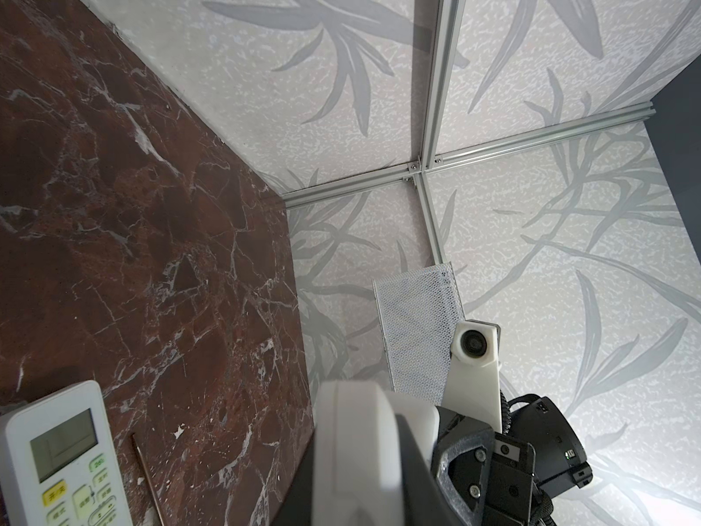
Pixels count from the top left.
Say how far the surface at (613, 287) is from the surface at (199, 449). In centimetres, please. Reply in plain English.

The vector from the surface at (613, 287) to the surface at (199, 449) has a length of 86.3cm.

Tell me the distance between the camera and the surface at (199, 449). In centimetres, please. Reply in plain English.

Seen from the camera, the surface at (199, 449) lies at a depth of 33.0cm.

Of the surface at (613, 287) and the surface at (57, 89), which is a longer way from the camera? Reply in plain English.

Checking the surface at (613, 287) against the surface at (57, 89), the farther from the camera turns out to be the surface at (613, 287).

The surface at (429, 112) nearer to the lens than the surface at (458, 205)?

Yes.

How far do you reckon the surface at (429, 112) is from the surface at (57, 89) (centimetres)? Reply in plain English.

A straight line from the surface at (429, 112) to the surface at (57, 89) would be 50.8cm long.

